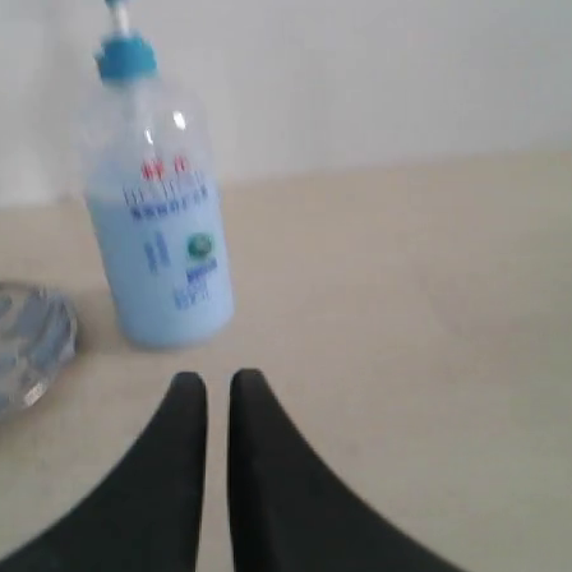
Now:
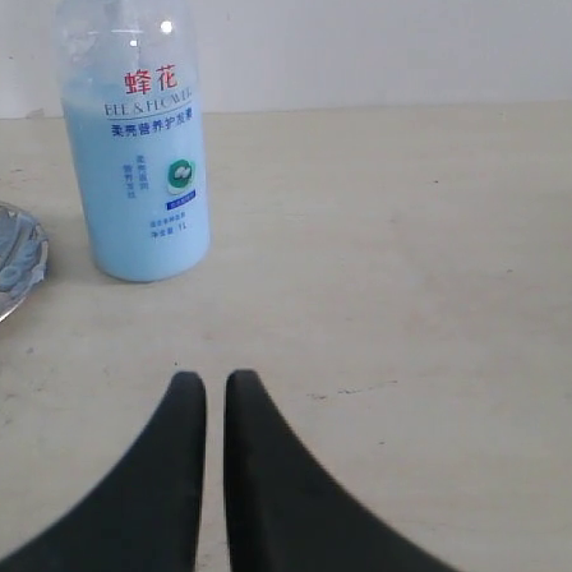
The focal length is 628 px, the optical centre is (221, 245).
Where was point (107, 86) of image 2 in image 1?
[126, 176]
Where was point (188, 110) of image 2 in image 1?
[203, 190]
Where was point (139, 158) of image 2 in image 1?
[159, 237]
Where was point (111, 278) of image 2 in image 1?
[138, 351]
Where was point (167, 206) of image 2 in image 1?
[189, 277]
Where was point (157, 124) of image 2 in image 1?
[174, 205]
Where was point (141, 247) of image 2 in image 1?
[164, 319]
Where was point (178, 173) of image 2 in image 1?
[197, 246]
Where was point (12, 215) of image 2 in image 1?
[41, 296]
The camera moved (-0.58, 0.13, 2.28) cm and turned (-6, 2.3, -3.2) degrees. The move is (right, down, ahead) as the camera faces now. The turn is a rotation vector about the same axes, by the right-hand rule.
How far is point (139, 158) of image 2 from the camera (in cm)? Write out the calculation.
In image 1: (159, 237)
Lens distortion: small
With the camera's turn undone = (159, 237) rotated by (6, -2.3, 3.2) degrees = (135, 167)
Shift in y = 167 - 158 = 9 px, too small to triangulate
Depth by eye ~ 38.2 cm
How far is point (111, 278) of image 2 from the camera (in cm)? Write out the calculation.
In image 1: (138, 351)
Lens distortion: small
With the camera's turn undone = (138, 351) rotated by (6, -2.3, 3.2) degrees = (109, 279)
Shift in x = 109 - 111 = -2 px, too small to triangulate
Depth by eye ~ 44.6 cm
